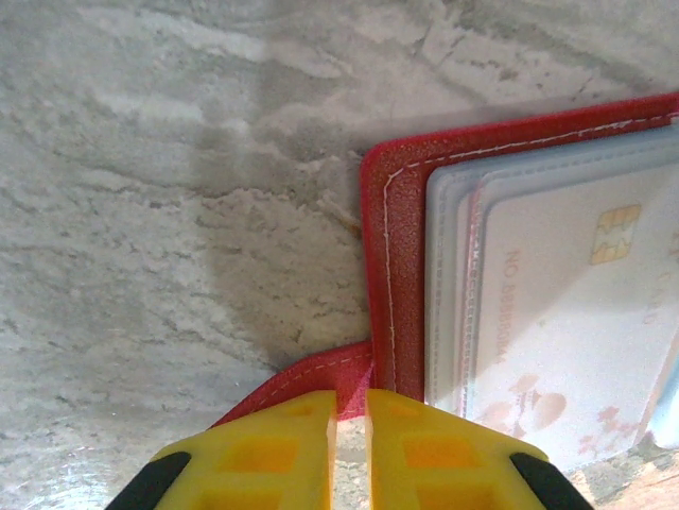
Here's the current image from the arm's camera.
Query: How far into the scene is the surface at x=431, y=198, counting from the camera, in m? Digits only.
Result: 0.069
Query: Can you tell how far the surface at x=331, y=351 is from the camera, in m? Digits only.
Result: 0.085
Query: how far away is the surface at x=106, y=352 from the camera in this shot
Measure in m. Digits only.
Result: 0.074
Query: What's the distance to the surface at x=599, y=330 from the camera position, in m? Digits only.
Result: 0.090
